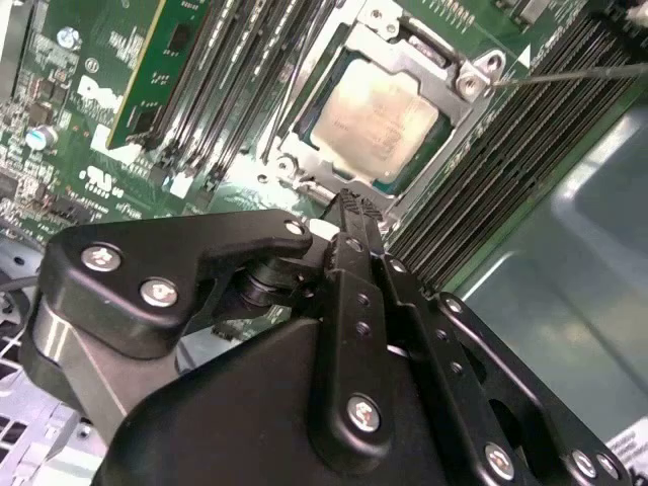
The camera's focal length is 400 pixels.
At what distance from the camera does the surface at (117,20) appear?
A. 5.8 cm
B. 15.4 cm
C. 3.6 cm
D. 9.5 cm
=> B. 15.4 cm
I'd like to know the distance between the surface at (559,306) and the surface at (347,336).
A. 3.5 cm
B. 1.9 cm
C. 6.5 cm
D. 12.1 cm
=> D. 12.1 cm
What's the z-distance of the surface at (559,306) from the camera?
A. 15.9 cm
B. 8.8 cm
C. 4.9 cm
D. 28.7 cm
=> A. 15.9 cm
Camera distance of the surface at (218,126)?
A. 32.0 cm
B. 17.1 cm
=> B. 17.1 cm
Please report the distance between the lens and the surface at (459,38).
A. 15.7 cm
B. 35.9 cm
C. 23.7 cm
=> A. 15.7 cm
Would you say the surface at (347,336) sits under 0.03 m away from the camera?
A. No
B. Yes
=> A. No
